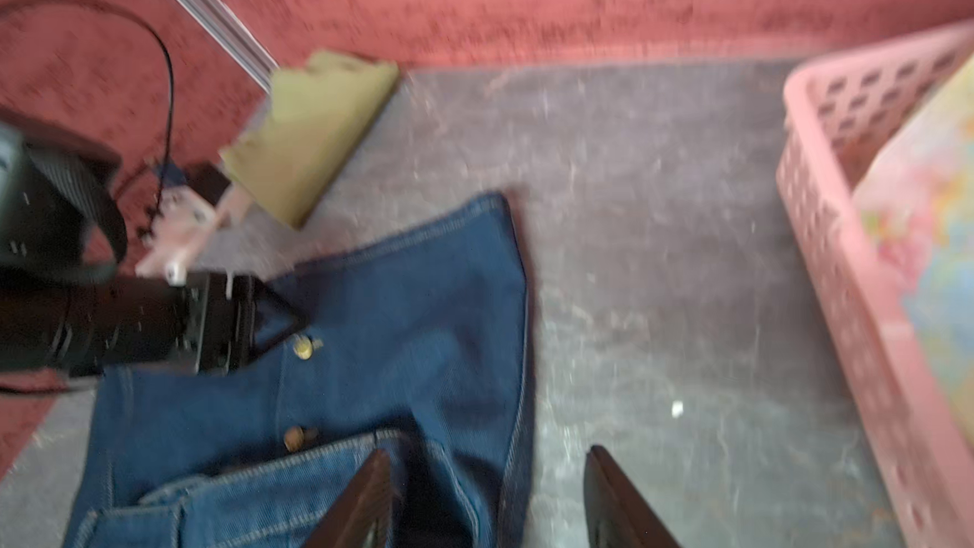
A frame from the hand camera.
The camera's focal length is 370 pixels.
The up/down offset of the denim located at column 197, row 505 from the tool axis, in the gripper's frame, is 20 cm down.
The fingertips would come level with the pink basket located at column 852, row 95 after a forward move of 16 cm.
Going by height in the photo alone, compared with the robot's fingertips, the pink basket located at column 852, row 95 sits higher.
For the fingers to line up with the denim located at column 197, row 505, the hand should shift 22 cm to the left.
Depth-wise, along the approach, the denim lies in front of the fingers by 12 cm.
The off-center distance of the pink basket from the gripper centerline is 21 cm to the right.
